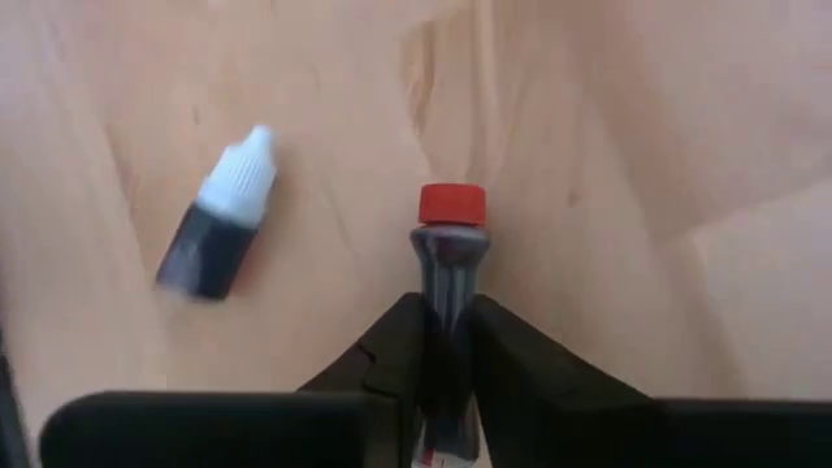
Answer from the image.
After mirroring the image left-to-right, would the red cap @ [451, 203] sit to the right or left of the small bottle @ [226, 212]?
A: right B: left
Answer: B
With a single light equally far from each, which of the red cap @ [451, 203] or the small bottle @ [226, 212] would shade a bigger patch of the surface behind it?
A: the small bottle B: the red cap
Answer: A
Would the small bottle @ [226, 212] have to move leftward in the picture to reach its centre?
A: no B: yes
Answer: A
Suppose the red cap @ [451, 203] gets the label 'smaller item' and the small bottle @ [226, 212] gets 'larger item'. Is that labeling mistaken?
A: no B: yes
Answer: A
